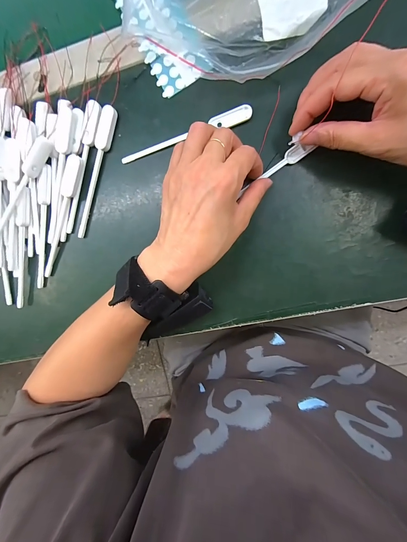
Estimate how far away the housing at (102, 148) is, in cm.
27.2
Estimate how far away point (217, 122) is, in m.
0.255
